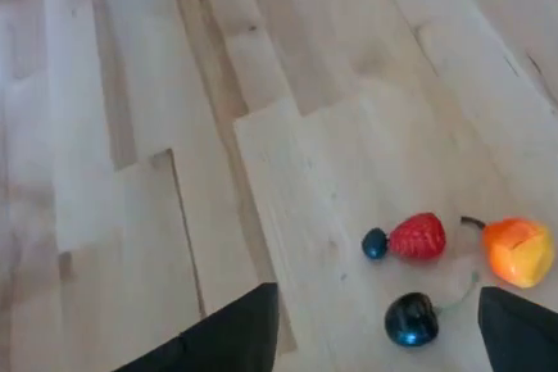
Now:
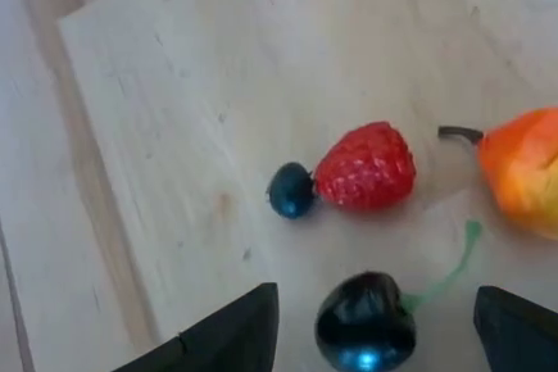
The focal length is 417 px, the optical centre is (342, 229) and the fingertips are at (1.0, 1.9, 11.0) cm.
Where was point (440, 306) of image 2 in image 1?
[453, 315]
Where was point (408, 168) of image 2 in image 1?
[442, 240]
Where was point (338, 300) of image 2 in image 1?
[397, 305]
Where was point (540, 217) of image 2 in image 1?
[510, 274]
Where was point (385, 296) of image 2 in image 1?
[424, 306]
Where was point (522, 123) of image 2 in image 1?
[503, 224]
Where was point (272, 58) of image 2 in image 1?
[367, 164]
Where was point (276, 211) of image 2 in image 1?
[365, 254]
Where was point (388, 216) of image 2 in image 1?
[428, 263]
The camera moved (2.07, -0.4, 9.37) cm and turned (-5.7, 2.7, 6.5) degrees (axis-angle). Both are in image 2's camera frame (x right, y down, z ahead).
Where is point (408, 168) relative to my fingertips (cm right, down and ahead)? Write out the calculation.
Match in image 1: (442, 240)
Lens distortion: small, but there's too little parallax to triangulate reliably
Depth by eye ≈ 10.9 cm
Right of the camera = (x - centre x) × depth / focal length = (408 - 342) × 10.9 / 417 = 1.7 cm
Down from the camera = (y - centre y) × depth / focal length = (168 - 229) × 10.9 / 417 = -1.6 cm
Offset = (right, down, depth) - fingertips = (1.7, -1.6, 10.9) - (1.0, 1.9, 11.0) = (0.7, -3.5, -0.1) cm
Between the fingers? no
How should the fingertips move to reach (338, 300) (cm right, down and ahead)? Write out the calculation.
Match in image 1: (397, 305)
Lens distortion: small
Without the rotation = (397, 305) rotated by (5.7, -2.7, -6.5) degrees = (382, 257)
Shift in x = 382 - 338 = 44 px
Pixels from centre = 382 - 342 = 40 px
Depth = (focal length × move right - pixels from centre × move ahead) / shift = (417 × 2.07 - 40 × 9.37) / 44 = (863.19 - 374.8) / 44 = 488.39 / 44 = 11.1 cm
Right of the camera = (x - centre x) × depth / focal length = (338 - 342) × 11.1 / 417 = -0.1 cm
Down from the camera = (y - centre y) × depth / focal length = (300 - 229) × 11.1 / 417 = 1.9 cm
Offset = (right, down, depth) - fingertips = (-0.1, 1.9, 11.1) - (1.0, 1.9, 11.0) = (-1.1, 0.0, 0.1) cm
Between the fingers? yes
